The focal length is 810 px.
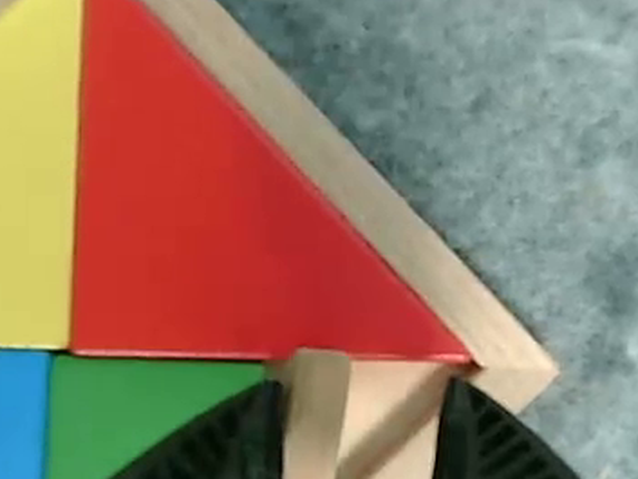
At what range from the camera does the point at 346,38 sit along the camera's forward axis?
0.150 metres

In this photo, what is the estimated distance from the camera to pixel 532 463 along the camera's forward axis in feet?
0.341

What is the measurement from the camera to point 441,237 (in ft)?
0.489

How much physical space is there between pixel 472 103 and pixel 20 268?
0.084 m

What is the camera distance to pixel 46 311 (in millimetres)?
136

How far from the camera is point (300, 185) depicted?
0.140 m

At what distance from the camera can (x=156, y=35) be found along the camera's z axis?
0.459ft

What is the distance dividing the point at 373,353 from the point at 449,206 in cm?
3.2

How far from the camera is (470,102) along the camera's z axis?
0.150m

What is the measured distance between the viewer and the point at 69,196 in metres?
0.138

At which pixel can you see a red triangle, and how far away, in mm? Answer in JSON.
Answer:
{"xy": [192, 217], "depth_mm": 138}

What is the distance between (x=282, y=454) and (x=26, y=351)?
0.161 feet

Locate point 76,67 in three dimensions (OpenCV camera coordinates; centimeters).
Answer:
(-4.1, -2.9, 13.9)

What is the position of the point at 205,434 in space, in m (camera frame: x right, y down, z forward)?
(-0.015, 0.026, 0.109)

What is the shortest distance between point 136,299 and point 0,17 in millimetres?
53
